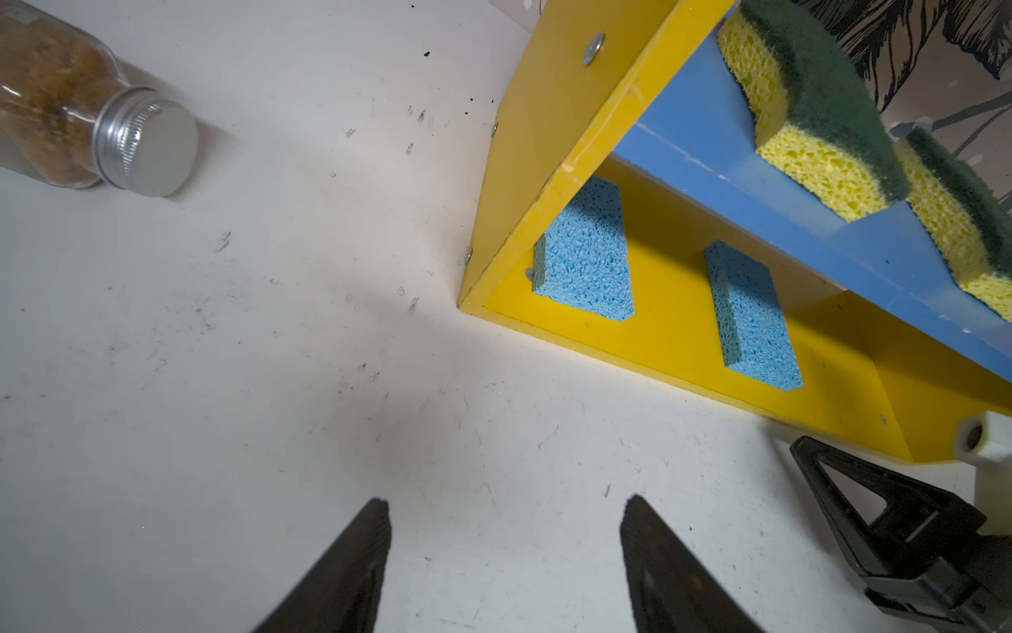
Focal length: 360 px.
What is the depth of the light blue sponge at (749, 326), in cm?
31.3
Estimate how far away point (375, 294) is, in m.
0.206
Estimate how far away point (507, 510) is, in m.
0.189
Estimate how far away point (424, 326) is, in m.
0.210
